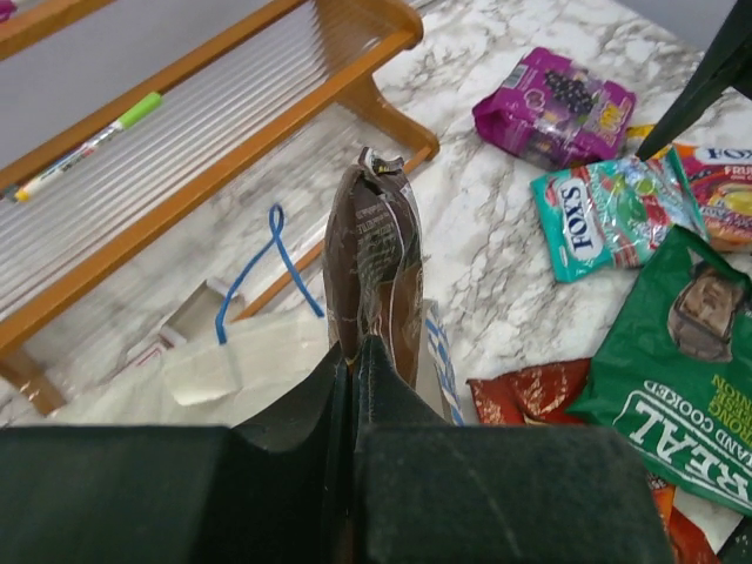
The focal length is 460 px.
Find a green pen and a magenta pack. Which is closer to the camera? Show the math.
Green pen: at (153, 100), depth ≈ 39.9 cm
Magenta pack: at (555, 116), depth ≈ 53.8 cm
Compare the depths: 39.9 < 53.8
Closer to the camera: green pen
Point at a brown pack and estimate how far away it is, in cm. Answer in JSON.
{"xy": [371, 240], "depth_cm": 14.7}
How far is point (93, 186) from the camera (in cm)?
37.4
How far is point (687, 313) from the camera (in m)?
0.467
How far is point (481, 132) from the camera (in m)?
0.585
